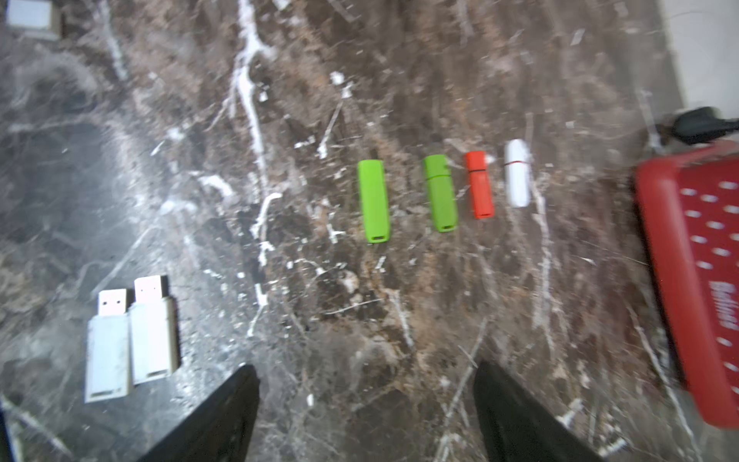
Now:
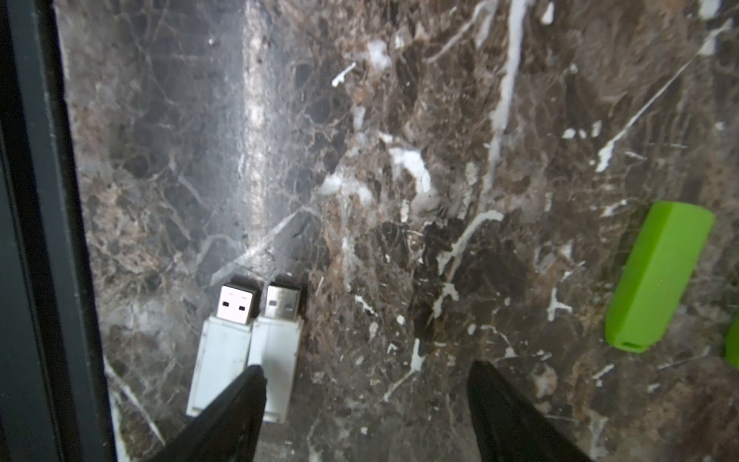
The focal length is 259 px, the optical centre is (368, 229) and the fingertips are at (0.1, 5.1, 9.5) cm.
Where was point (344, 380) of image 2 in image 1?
[215, 332]
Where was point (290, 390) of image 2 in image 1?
[171, 351]
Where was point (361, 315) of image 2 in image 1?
[213, 281]
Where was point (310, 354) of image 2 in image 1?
[183, 322]
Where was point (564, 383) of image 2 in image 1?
[362, 278]
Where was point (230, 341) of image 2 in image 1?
[113, 327]
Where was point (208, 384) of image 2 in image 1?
[101, 369]
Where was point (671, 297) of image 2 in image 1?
[382, 205]
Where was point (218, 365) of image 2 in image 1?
[106, 350]
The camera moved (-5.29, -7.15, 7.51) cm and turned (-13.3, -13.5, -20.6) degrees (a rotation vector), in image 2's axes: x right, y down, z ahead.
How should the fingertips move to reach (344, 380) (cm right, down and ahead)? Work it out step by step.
Match in image 1: (215, 332)
Lens distortion: small
Without the rotation = (215, 332) rotated by (13.3, 13.5, 20.6) degrees = (280, 220)
Parallax in y = 220 - 380 = -160 px
Pixels from centre = 220 - 229 = -9 px
Depth = (focal length * move down - pixels from centre * move ahead) / parallax = (259 * (-7.15) - (-9) * 7.51) / (-160) = (-1851.85 - (-67.59)) / (-160) = -1784.26 / (-160) = 11.2 cm
Right of the camera ≈ -1.0 cm
Down from the camera ≈ 6.2 cm
Offset = (right, down, depth) - fingertips = (-1.0, 6.2, 11.2) - (0.1, 5.1, 9.5) = (-1.1, 1.1, 1.7) cm
If I closed now, would that point be between the fingertips? maybe
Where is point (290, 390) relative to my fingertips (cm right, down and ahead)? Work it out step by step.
Match in image 1: (171, 351)
Lens distortion: small
Without the rotation = (171, 351) rotated by (13.3, 13.5, 20.6) degrees = (245, 221)
Parallax in y = 221 - 390 = -169 px
Pixels from centre = 221 - 229 = -8 px
Depth = (focal length * move down - pixels from centre * move ahead) / parallax = (259 * (-7.15) - (-8) * 7.51) / (-169) = (-1851.85 - (-60.08)) / (-169) = -1791.77 / (-169) = 10.6 cm
Right of the camera ≈ -3.2 cm
Down from the camera ≈ 6.2 cm
Offset = (right, down, depth) - fingertips = (-3.2, 6.2, 10.6) - (0.1, 5.1, 9.5) = (-3.3, 1.1, 1.1) cm
If I closed now, would that point be between the fingertips? maybe
